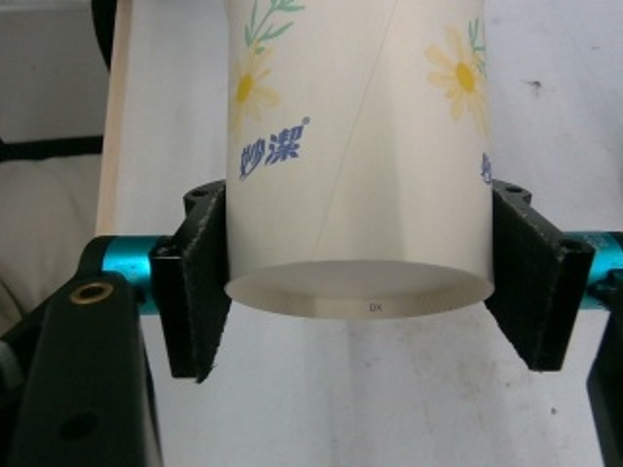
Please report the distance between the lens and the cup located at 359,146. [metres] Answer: 0.066 metres
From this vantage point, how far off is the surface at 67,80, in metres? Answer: 1.132 metres
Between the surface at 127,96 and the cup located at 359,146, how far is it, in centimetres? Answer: 24.9 centimetres
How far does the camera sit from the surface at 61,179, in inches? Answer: 16.5 inches
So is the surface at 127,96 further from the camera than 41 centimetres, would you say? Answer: no
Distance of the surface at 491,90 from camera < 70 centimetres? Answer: yes
